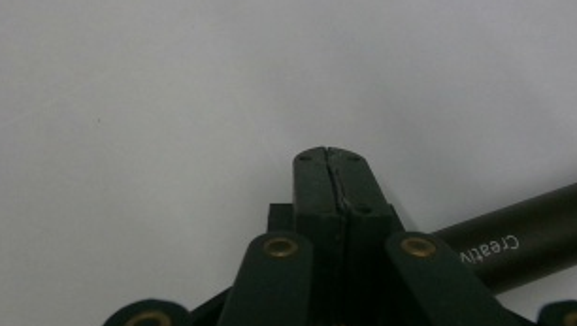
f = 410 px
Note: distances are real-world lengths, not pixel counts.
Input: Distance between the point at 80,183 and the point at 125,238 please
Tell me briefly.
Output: About 2.2 cm.
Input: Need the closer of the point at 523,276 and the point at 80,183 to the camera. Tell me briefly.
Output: The point at 523,276, it seems.
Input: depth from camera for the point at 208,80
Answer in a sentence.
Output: I'd estimate 12.9 cm.
